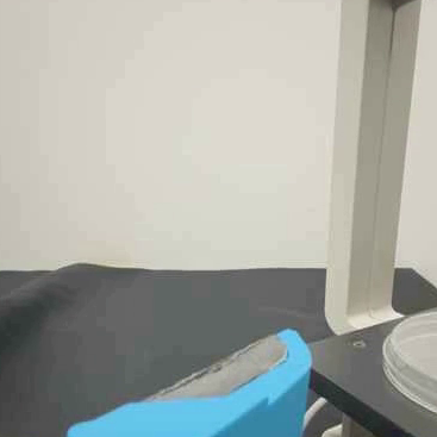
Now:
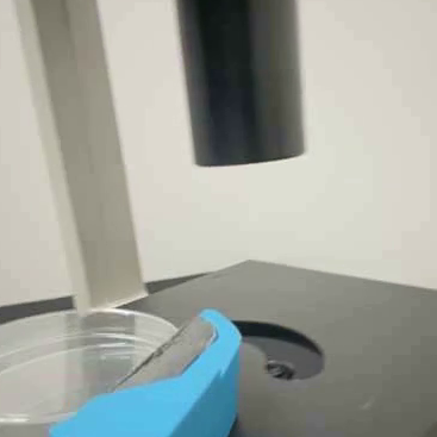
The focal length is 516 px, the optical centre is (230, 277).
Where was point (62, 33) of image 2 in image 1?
[377, 115]
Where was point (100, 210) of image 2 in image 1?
[366, 268]
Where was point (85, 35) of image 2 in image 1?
[394, 116]
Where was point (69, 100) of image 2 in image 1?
[367, 171]
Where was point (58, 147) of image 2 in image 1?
[349, 210]
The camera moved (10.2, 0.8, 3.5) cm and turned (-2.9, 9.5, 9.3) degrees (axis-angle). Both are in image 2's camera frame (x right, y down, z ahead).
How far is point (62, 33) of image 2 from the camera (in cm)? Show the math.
Same point in image 1: (377, 115)
Lens distortion: small
With the camera's turn undone = (377, 115) rotated by (2.9, -9.5, -9.3) degrees = (260, 76)
Parallax in x = 260 - 62 = 198 px
Pixels from centre = 260 - 230 = 30 px
Depth = (focal length * move right - pixels from centre * move ahead) / parallax = (516 * 10.2 - 30 * 3.5) / 198 = (5263.2 - 105) / 198 = 5158.2 / 198 = 26.1 cm
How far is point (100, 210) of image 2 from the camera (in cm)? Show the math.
Same point in image 1: (366, 268)
Lens distortion: small
With the camera's turn undone = (366, 268) rotated by (2.9, -9.5, -9.3) degrees = (273, 228)
Parallax in x = 273 - 100 = 173 px
Pixels from centre = 273 - 230 = 43 px
Depth = (focal length * move right - pixels from centre * move ahead) / parallax = (516 * 10.2 - 43 * 3.5) / 173 = (5263.2 - 150.5) / 173 = 5112.7 / 173 = 29.6 cm
